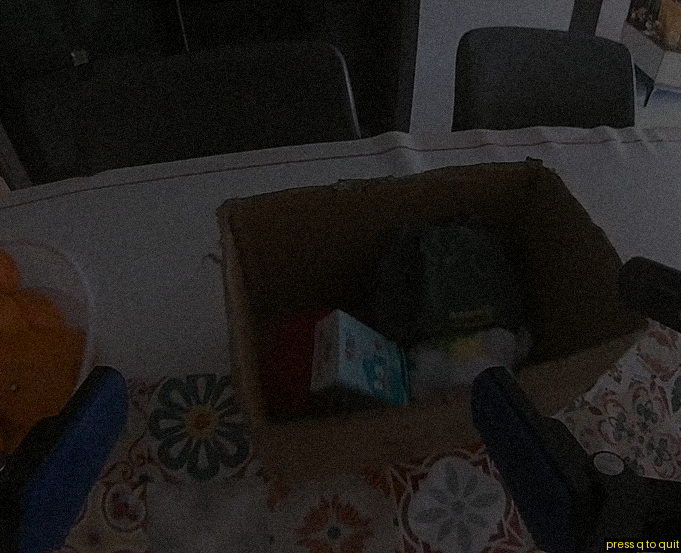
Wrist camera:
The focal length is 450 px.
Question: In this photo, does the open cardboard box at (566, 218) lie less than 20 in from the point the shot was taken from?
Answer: Yes

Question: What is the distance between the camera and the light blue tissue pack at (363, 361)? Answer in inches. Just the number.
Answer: 11.1

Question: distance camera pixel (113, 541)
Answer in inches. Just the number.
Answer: 10.6

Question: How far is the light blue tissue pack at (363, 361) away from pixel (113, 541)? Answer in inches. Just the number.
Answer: 9.5

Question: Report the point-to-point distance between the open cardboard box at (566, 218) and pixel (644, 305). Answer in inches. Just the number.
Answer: 6.8

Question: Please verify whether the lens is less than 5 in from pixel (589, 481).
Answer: Yes

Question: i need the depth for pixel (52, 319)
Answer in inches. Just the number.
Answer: 13.1

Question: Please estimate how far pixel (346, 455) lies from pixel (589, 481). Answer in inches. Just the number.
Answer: 7.6

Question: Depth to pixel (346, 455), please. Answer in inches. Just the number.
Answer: 9.8

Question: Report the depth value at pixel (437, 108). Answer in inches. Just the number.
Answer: 59.4

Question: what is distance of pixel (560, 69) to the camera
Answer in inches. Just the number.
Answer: 23.4

